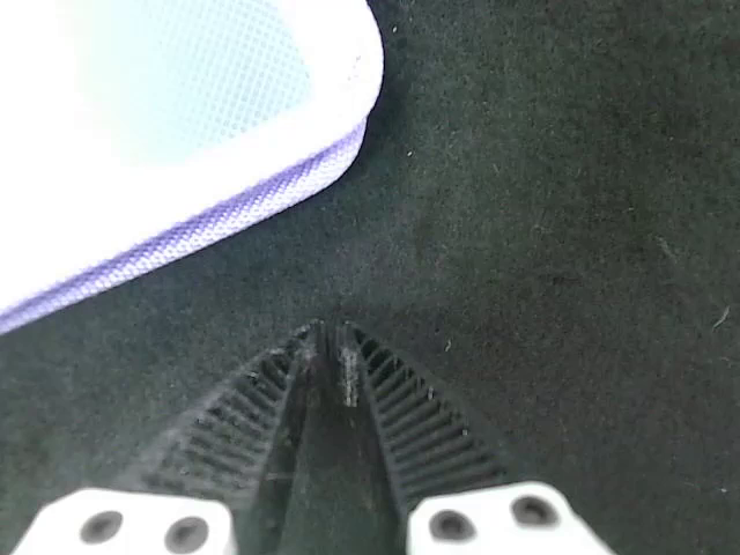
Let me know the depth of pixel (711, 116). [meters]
Looks like 0.152 meters.

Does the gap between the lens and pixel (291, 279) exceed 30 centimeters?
no

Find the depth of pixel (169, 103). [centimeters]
Roughly 13.7 centimeters.

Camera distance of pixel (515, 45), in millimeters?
Approximately 148 millimeters.

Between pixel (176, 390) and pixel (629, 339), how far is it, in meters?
It comes to 0.126 meters.

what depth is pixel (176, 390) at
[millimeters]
Its depth is about 140 millimeters.

